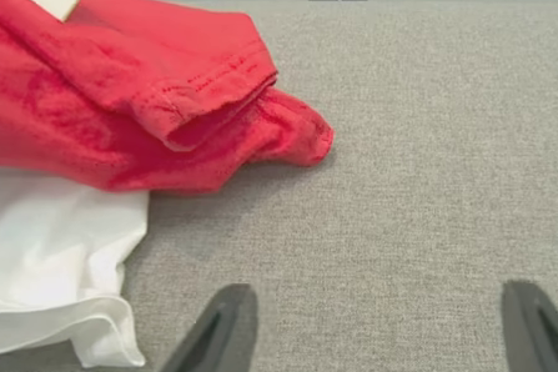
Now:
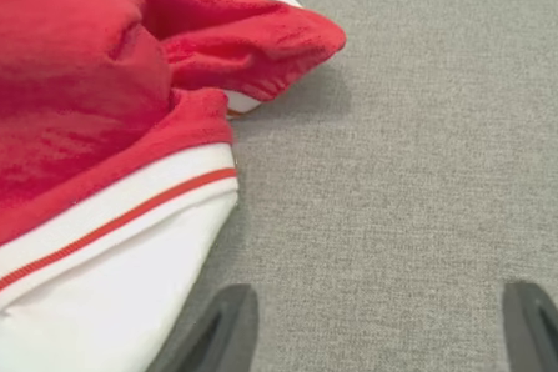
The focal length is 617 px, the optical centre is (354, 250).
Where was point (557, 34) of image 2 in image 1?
[457, 68]
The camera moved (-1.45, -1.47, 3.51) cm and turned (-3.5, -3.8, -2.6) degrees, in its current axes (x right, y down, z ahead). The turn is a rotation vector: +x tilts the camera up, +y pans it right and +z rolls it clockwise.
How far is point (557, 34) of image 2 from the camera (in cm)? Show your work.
Same point in image 1: (457, 68)
Lens distortion: small
Corrected for the turn = (457, 68) rotated by (3.5, 3.8, 2.6) degrees = (511, 29)
Parallax in x = 511 - 557 = -46 px
Pixels from centre = 511 - 354 = 157 px
Depth = (focal length × move right - pixels from centre × move ahead) / parallax = (617 × (-1.45) - 157 × 3.51) / (-46) = (-894.65 - 551.07) / (-46) = -1445.72 / (-46) = 31.4 cm
